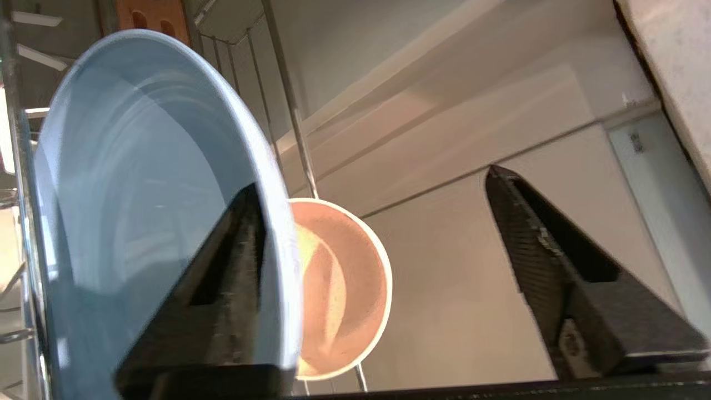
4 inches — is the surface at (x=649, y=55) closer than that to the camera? no
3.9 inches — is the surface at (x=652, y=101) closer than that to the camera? no
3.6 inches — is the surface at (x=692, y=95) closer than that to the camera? no
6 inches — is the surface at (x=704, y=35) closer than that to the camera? no
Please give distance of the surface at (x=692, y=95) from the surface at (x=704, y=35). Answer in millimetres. About 35 millimetres apart.
